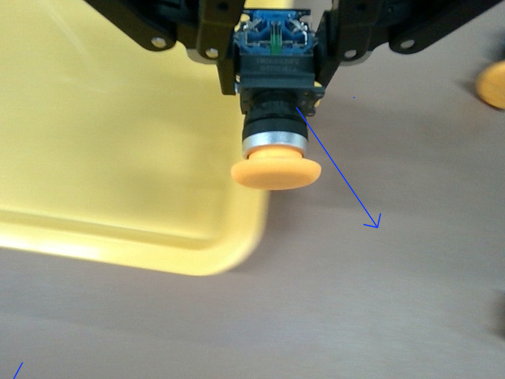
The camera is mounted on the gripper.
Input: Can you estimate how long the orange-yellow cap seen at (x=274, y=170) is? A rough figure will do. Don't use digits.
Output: four centimetres
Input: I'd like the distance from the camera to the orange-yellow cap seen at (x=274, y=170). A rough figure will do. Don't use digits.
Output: thirteen centimetres
